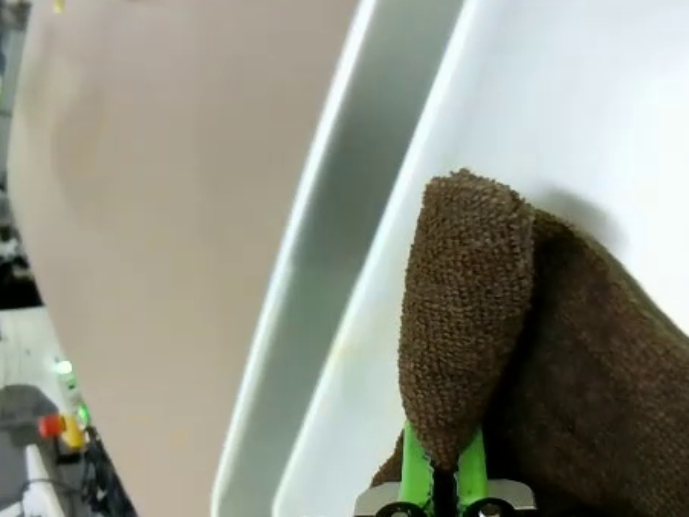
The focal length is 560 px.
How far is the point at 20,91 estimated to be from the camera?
677 mm

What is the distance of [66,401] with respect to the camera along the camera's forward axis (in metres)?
0.757

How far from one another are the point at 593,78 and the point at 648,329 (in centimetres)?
6.3

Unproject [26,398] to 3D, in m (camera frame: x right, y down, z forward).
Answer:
(-2.098, 0.899, 3.190)

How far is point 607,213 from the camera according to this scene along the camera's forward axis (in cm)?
12.5

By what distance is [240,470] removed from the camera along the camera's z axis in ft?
0.688

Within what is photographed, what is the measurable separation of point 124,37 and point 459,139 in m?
0.301

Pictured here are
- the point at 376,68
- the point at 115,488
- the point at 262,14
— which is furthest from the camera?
the point at 115,488

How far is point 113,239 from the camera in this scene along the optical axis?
36.9cm

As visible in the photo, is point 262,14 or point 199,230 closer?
point 262,14

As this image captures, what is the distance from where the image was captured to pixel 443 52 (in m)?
0.160

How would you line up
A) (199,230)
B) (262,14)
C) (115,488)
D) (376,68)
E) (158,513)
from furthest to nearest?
(115,488)
(158,513)
(199,230)
(262,14)
(376,68)

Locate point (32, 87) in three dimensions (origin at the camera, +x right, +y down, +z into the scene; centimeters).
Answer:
(-39.0, -22.1, 60.8)

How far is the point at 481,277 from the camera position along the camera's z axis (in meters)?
0.113

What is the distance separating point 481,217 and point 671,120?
0.174 ft

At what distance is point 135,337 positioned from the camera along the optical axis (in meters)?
0.343

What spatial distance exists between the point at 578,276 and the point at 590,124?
4.0 centimetres

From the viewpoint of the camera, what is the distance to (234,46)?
246 millimetres

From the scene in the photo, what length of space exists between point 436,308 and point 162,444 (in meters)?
0.265

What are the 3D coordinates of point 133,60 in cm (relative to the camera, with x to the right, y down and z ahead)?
(-13.9, -13.4, 33.9)

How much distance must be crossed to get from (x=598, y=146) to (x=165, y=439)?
0.963ft

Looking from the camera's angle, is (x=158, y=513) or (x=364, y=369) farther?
(x=158, y=513)
